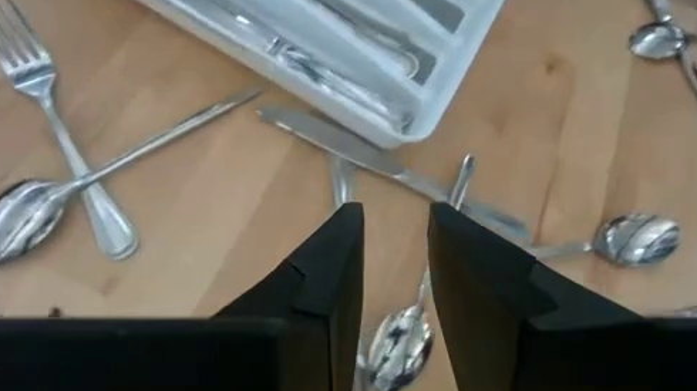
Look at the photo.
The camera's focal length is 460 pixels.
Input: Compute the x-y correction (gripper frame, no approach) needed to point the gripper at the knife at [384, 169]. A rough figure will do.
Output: 1 cm to the right, 7 cm down.
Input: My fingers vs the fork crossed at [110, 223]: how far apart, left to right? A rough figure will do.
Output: 16 cm to the left.
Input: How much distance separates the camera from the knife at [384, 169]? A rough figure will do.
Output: 33 cm.
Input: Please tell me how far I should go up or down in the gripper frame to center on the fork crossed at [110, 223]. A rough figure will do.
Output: 8 cm down.
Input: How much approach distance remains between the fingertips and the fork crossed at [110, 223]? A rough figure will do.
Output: 15 cm.
